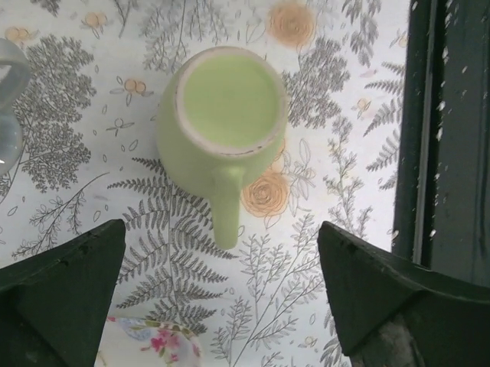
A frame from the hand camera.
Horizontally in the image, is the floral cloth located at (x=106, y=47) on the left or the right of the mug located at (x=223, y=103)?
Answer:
left
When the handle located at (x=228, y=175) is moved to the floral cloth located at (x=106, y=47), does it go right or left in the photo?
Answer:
left
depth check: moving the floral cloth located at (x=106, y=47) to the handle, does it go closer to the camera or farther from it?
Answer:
closer
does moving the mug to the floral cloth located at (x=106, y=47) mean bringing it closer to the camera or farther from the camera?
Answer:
farther
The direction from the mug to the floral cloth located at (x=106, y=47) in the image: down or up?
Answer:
up
